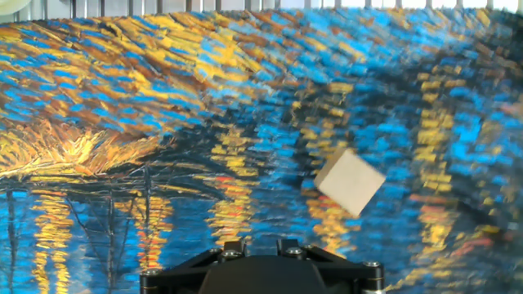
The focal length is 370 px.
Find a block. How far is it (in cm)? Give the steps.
Position in the image: (349, 180)
Edge pixels: (334, 200), (363, 160)
Apparent size = √((363 − 334)² + (200 − 160)²) = 49 px
Real size ≈ 6.0 cm
Distance from the camera = focal length × real size ÷ apparent size = 370 × 6.0 ÷ 49 = 45.3 cm
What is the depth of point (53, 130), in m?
0.518
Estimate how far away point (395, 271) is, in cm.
51.3
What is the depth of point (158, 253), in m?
0.522
